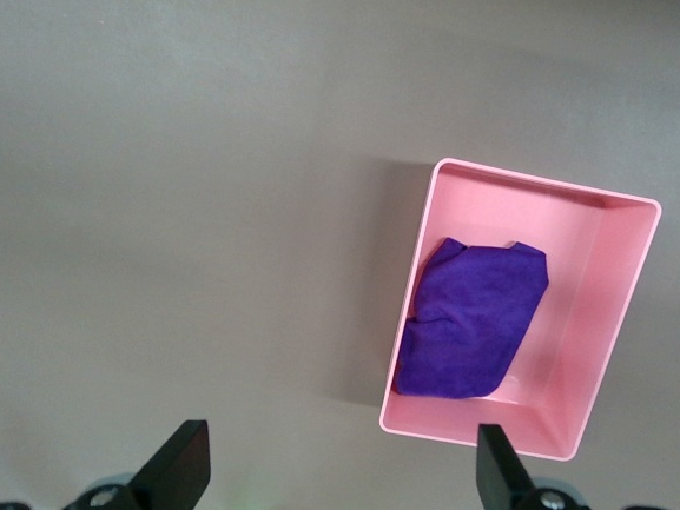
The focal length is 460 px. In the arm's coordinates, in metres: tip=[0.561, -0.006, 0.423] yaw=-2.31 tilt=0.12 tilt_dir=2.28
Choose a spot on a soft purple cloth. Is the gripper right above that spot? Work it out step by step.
Soft purple cloth: pixel (477, 297)
Spot straight below the gripper: (370, 235)
Gap right in the image: about 0.135 m
Gap up in the image: about -0.078 m
Image right, in the arm's axes = (cos(yaw), sin(yaw)) = (cos(-2.31), sin(-2.31)) = (-0.674, -0.739)
Image up, in the arm's axes = (-sin(yaw), cos(yaw)) = (0.739, -0.674)
Move = gap right * image right + gap up * image up = 0.135 * (-0.674, -0.739) + (-0.078) * (0.739, -0.674) = (-0.149, -0.047) m
Goal = tip + move = (0.561, -0.006) + (-0.149, -0.047) = (0.412, -0.053) m
Length of the move = sqrt((-0.149)^2 + (-0.047)^2) = 0.156 m
Lined up (within 0.02 m)? 0.156 >= 0.02, so no
